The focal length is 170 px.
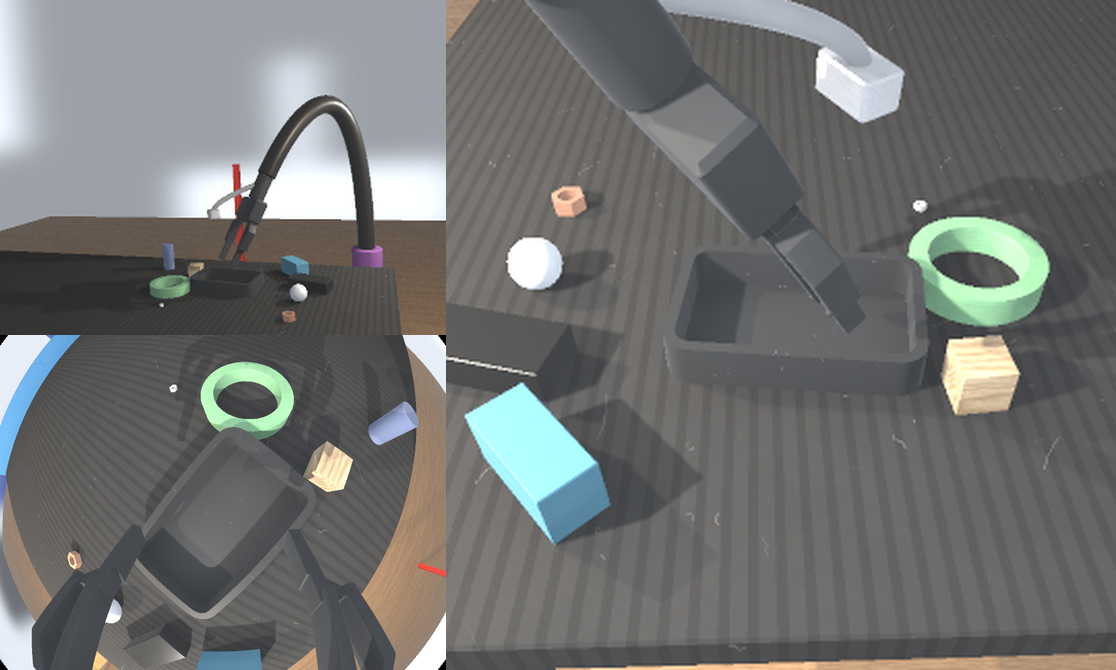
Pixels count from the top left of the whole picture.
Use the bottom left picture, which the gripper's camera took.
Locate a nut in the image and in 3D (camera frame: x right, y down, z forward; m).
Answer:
[172, 388], at (-0.070, -0.158, 0.191)

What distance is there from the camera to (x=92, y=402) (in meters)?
0.210

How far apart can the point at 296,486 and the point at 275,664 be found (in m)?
0.260

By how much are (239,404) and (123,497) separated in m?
0.186

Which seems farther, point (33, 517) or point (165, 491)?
point (33, 517)

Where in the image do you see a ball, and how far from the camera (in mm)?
(114, 613), 164 mm

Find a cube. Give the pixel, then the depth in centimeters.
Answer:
(328, 468), 13.6 centimeters

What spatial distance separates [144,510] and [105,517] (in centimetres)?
7.0

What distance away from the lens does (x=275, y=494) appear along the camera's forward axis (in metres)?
0.172

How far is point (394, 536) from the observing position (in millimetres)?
825

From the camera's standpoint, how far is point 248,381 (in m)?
0.180

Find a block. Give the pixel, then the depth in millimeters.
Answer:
[230, 660], 153 millimeters

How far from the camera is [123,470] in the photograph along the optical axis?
0.640 feet

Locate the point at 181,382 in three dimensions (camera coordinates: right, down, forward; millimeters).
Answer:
(-57, -168, 191)

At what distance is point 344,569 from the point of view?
0.162 meters

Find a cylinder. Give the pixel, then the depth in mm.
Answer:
(391,425), 114 mm

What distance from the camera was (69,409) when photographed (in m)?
0.220

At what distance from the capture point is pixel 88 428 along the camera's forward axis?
0.208 metres

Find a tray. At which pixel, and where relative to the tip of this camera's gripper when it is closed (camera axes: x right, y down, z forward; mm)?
(223, 522), offset (8, -4, 58)

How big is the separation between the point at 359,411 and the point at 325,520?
0.567ft

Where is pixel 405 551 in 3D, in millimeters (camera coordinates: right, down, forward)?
(1580, 424, 797)

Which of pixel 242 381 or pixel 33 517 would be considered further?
pixel 33 517

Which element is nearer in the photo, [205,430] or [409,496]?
[205,430]
